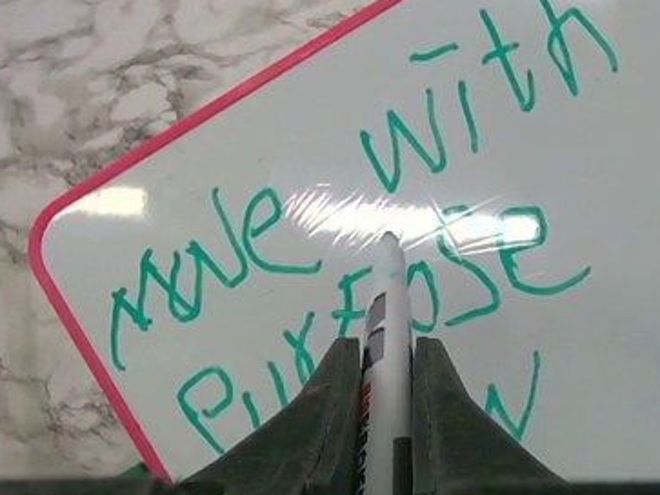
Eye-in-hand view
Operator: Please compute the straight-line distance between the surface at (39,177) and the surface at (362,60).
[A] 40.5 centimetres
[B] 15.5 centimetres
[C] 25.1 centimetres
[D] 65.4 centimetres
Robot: A
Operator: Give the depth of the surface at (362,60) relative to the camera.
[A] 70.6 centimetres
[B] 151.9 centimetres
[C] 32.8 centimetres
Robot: C
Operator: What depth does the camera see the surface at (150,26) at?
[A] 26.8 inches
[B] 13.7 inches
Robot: A
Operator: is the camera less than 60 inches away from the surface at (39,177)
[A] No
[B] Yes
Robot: B
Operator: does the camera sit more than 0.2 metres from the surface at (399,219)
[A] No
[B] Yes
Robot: B
